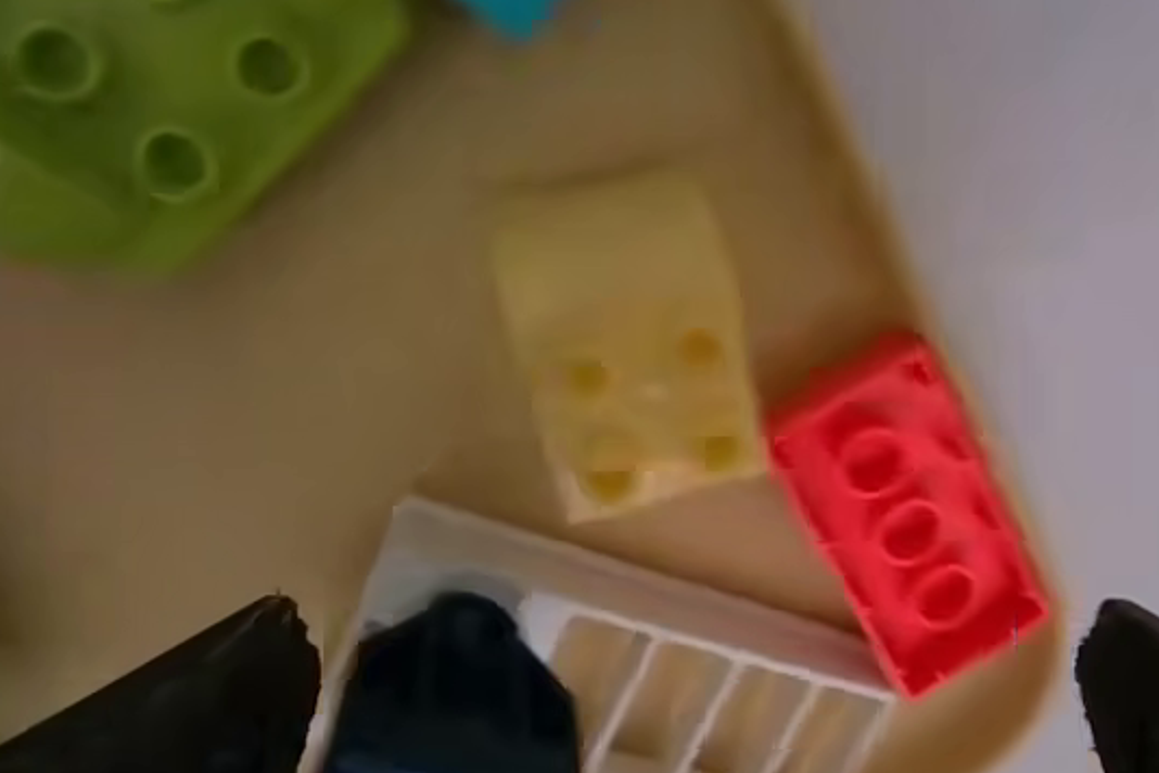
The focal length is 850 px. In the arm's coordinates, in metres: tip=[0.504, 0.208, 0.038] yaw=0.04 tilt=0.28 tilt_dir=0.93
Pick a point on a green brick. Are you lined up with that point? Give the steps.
Green brick: pixel (161, 53)
Spot straight below the gripper: (646, 497)
Offset right in the picture ≈ -0.059 m
Offset up in the picture ≈ 0.066 m
Picture right, in the arm's axes = (cos(yaw), sin(yaw)) = (cos(0.04), sin(0.04)) = (0.999, 0.040)
Picture up, in the arm's axes = (-sin(yaw), cos(yaw)) = (-0.040, 0.999)
Move = offset right × picture right + offset up × picture up = -0.059 × (0.999, 0.040) + 0.066 × (-0.040, 0.999) = (-0.062, 0.064) m
Goal = tip + move = (0.504, 0.208) + (-0.062, 0.064) = (0.442, 0.272) m
Length of the move = √((-0.062)² + 0.064²) = 0.089 m
Lined up (within 0.02 m)? 0.089 ≥ 0.02, so no
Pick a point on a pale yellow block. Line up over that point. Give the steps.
Pale yellow block: pixel (630, 346)
Spot straight below the gripper: (646, 497)
Offset right in the picture ≈ -0.002 m
Offset up in the picture ≈ 0.024 m
Picture right, in the arm's axes = (cos(yaw), sin(yaw)) = (cos(0.04), sin(0.04)) = (0.999, 0.040)
Picture up, in the arm's axes = (-sin(yaw), cos(yaw)) = (-0.040, 0.999)
Move = offset right × picture right + offset up × picture up = -0.002 × (0.999, 0.040) + 0.024 × (-0.040, 0.999) = (-0.003, 0.024) m
Goal = tip + move = (0.504, 0.208) + (-0.003, 0.024) = (0.501, 0.232) m
Length of the move = √((-0.003)² + 0.024²) = 0.024 m
Lined up already (within 0.02 m)? 0.024 ≥ 0.02, so no
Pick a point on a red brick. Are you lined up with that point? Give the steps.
Red brick: pixel (910, 513)
Spot straight below the gripper: (646, 497)
Offset right in the picture ≈ 0.051 m
Offset up in the picture ≈ -0.013 m
Picture right, in the arm's axes = (cos(yaw), sin(yaw)) = (cos(0.04), sin(0.04)) = (0.999, 0.040)
Picture up, in the arm's axes = (-sin(yaw), cos(yaw)) = (-0.040, 0.999)
Move = offset right × picture right + offset up × picture up = 0.051 × (0.999, 0.040) + (-0.013) × (-0.040, 0.999) = (0.051, -0.011) m
Goal = tip + move = (0.504, 0.208) + (0.051, -0.011) = (0.555, 0.197) m
Length of the move = √(0.051² + (-0.011)²) = 0.052 m
Lined up (within 0.02 m)? 0.052 ≥ 0.02, so no
